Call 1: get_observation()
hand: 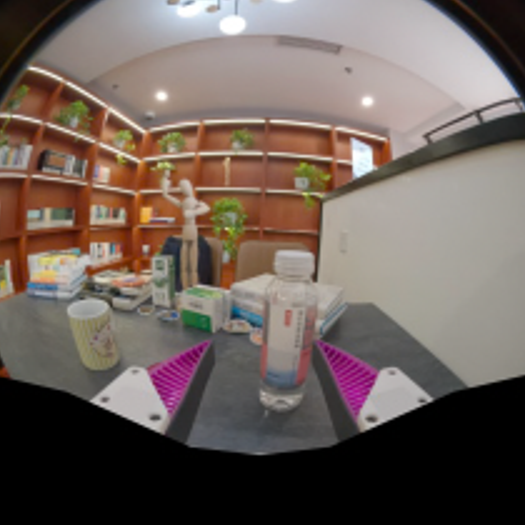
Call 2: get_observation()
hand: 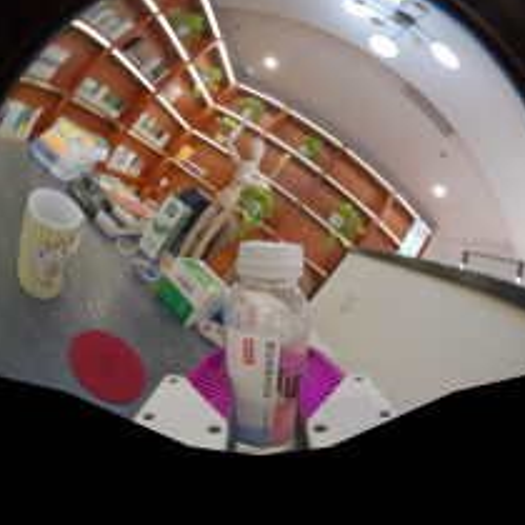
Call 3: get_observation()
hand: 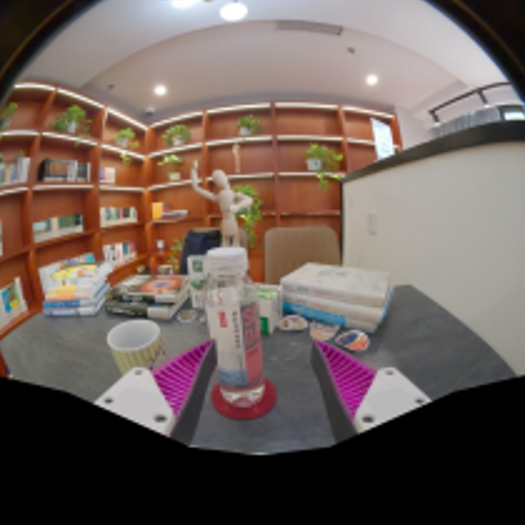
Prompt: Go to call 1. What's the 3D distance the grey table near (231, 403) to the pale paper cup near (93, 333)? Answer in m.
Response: Estimated: 0.22 m.

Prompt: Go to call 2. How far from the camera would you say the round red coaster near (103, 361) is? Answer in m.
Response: Roughly 0.16 m.

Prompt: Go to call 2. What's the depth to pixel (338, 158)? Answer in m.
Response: I'd say 2.30 m.

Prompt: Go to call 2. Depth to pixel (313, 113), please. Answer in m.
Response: That's 2.14 m.

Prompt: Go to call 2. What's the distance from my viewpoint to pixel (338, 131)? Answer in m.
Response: About 2.17 m.

